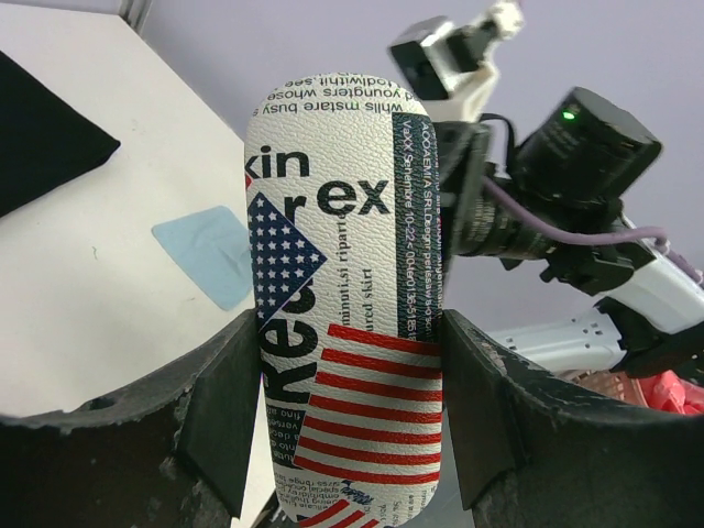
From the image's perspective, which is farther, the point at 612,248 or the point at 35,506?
the point at 612,248

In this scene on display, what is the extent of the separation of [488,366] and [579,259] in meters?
0.249

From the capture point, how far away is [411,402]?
13.0 centimetres

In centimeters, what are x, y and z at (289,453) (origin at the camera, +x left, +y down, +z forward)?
(2.1, 5.8, 13.1)

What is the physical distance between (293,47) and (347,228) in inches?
27.58

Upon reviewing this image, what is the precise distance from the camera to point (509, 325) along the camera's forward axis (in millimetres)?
803

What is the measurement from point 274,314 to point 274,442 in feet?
0.116

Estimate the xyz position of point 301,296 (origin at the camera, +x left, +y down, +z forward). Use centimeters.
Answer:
(1.6, 1.0, 12.4)

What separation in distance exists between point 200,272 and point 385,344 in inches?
17.57

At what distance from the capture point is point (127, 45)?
706mm

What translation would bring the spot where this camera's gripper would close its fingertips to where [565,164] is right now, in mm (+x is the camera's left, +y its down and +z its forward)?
(-128, -79, 110)

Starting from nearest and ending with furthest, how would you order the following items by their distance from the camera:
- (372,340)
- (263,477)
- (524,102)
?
(263,477), (372,340), (524,102)

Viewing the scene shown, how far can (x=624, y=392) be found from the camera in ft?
1.944

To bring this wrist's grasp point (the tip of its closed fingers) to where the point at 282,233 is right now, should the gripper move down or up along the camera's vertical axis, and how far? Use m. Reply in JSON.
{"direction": "up", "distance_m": 0.027}

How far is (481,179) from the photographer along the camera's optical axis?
215 millimetres

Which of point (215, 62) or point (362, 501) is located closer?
point (362, 501)

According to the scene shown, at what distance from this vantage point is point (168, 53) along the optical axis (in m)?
0.804

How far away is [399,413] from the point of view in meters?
0.130

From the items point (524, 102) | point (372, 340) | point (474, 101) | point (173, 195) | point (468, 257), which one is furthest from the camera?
point (468, 257)

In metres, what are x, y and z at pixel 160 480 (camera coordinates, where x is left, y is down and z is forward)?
(0.026, 0.028, 0.055)

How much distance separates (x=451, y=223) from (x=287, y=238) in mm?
117

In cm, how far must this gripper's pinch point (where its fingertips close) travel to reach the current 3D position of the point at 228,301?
40.8

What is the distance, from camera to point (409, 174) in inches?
4.82

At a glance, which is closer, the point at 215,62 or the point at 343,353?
the point at 343,353

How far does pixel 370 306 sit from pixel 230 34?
2.559 ft

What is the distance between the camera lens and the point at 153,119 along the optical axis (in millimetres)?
640

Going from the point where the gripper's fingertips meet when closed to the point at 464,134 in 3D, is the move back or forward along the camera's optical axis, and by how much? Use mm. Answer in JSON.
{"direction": "forward", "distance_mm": 56}
